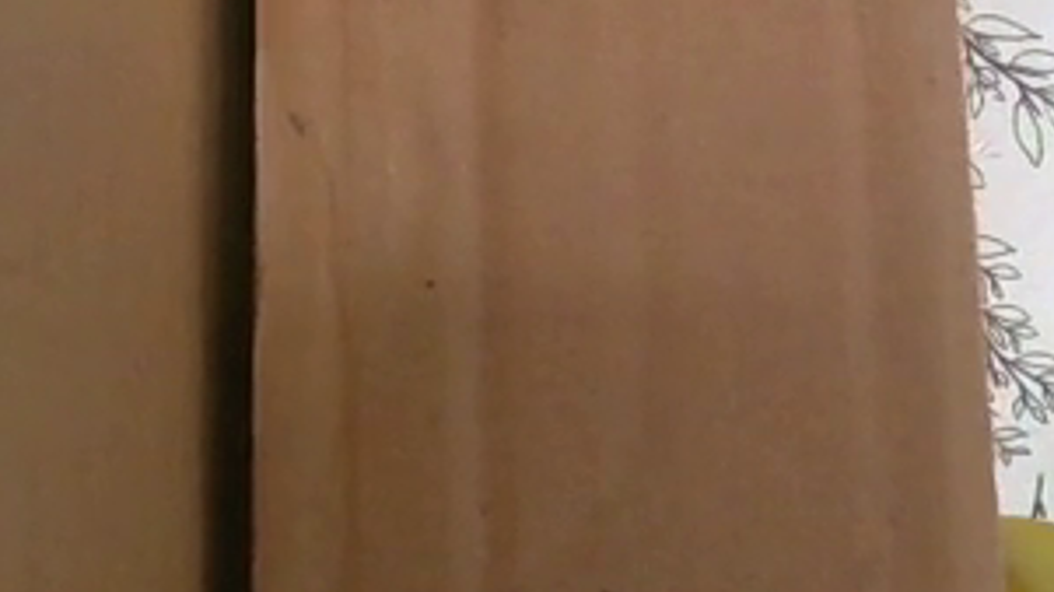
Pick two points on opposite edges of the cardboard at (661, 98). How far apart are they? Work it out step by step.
Physical size ≈ 3.7 cm
Opposite edges: (260, 98), (957, 98)
Apparent size = 957 − 260 = 697 px
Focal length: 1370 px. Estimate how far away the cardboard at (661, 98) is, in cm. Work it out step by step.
Distance from the camera = focal length × physical size / apparent size = 1370 × 3.7 / 697 = 7.3 cm
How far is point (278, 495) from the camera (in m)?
0.07
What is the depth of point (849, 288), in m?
0.07
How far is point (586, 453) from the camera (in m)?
0.07
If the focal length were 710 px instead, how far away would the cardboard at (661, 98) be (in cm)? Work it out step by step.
Distance from the camera = focal length × physical size / apparent size = 710 × 3.7 / 697 = 3.8 cm
